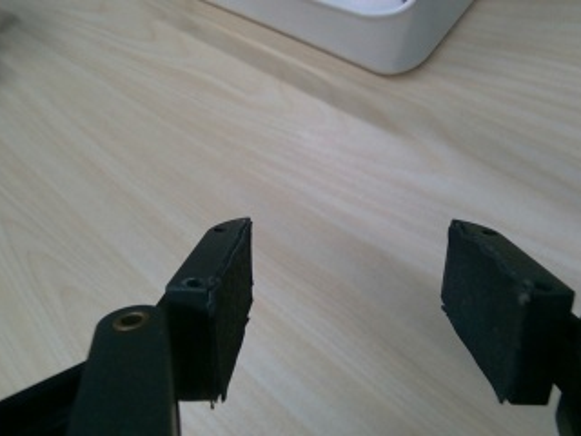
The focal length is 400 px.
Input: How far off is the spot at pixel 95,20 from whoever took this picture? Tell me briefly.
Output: Approximately 0.342 m.
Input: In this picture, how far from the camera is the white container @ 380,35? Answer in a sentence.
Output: The depth is 0.185 m.
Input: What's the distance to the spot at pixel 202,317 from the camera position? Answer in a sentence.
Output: That's 0.070 m.
